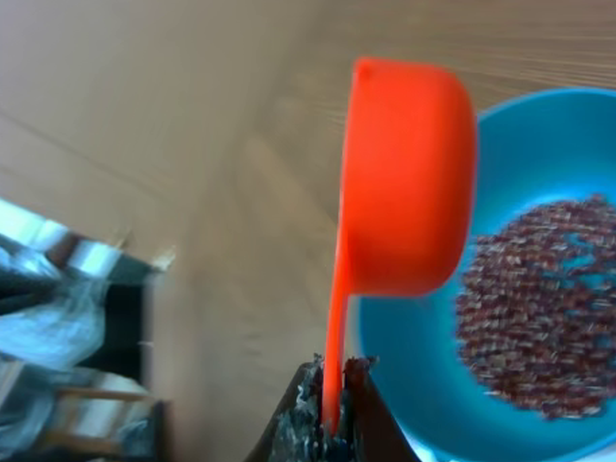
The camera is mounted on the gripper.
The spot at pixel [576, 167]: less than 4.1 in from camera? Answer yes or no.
No
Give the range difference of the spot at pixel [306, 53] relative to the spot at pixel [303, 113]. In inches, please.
5.7
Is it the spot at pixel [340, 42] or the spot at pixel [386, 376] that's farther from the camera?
spot at pixel [340, 42]
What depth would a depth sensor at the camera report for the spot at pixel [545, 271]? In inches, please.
8.6
